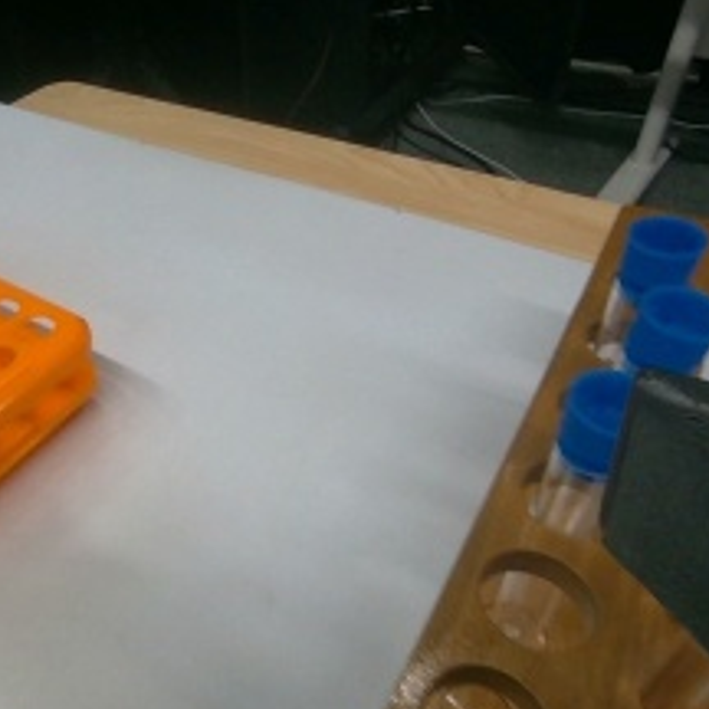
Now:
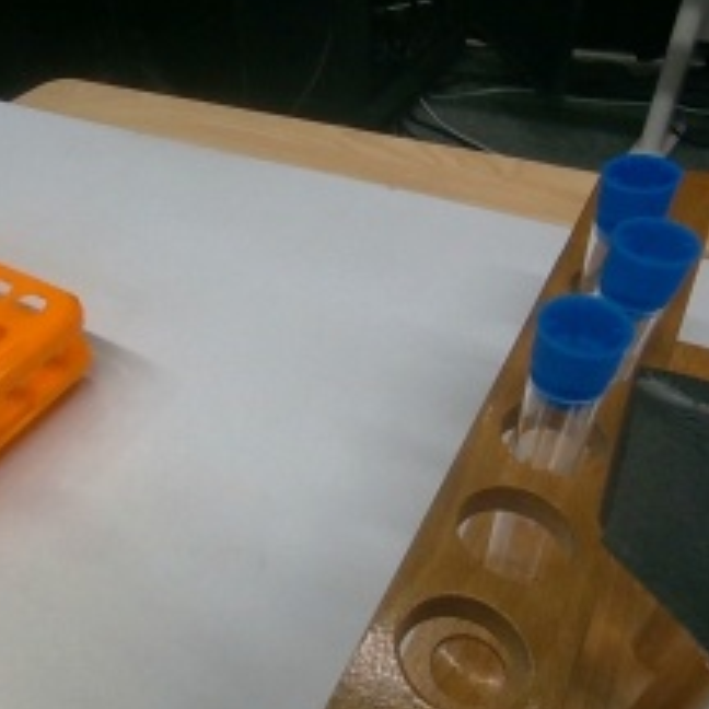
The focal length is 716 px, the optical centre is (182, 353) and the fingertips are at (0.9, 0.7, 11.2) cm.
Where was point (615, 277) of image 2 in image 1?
[643, 346]
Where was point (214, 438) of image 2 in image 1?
[222, 467]
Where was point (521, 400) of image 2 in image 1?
[544, 462]
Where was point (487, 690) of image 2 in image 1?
out of view
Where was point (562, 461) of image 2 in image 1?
[583, 524]
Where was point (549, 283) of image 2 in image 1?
[568, 332]
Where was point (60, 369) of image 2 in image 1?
[68, 392]
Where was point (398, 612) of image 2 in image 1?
[423, 678]
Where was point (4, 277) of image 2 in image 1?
[13, 296]
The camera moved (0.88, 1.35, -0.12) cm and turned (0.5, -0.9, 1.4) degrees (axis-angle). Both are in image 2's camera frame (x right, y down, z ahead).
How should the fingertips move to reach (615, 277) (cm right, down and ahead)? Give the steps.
In image 1: (643, 346)
Lens distortion: small
Without the rotation = (643, 346) rotated by (-0.5, 0.9, -1.4) degrees = (659, 341)
Shift in y = 341 - 277 = 64 px
Pixels from centre = 341 - 353 = -12 px
Depth = (focal length * move down - pixels from centre * move ahead) / shift = (716 * 1.35 - (-12) * (-0.12)) / 64 = (966.6 - 1.44) / 64 = 965.16 / 64 = 15.1 cm
Right of the camera = (x - centre x) * depth / focal length = (615 - 182) * 15.1 / 716 = 9.1 cm
Down from the camera = (y - centre y) * depth / focal length = (277 - 353) * 15.1 / 716 = -1.6 cm
From the fingertips = (right, down, depth) - fingertips = (9.1, -1.6, 15.1) - (0.9, 0.7, 11.2) = (8.2, -2.3, 3.9) cm
If I closed now, would that point be between the fingertips? no
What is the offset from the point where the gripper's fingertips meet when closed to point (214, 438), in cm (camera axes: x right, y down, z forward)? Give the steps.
In image 1: (222, 467)
Lens distortion: small
Without the rotation = (222, 467) rotated by (-0.5, 0.9, -1.4) degrees = (236, 472)
Shift in y = 472 - 438 = 34 px
Pixels from centre = 472 - 353 = 119 px
Depth = (focal length * move down - pixels from centre * move ahead) / shift = (716 * 1.35 - 119 * (-0.12)) / 34 = (966.6 - (-14.28)) / 34 = 980.88 / 34 = 28.8 cm
Right of the camera = (x - centre x) * depth / focal length = (214 - 182) * 28.8 / 716 = 1.3 cm
Down from the camera = (y - centre y) * depth / focal length = (438 - 353) * 28.8 / 716 = 3.4 cm
From the fingertips = (right, down, depth) - fingertips = (1.3, 3.4, 28.8) - (0.9, 0.7, 11.2) = (0.4, 2.7, 17.6) cm
If I closed now, would that point be between the fingertips? no
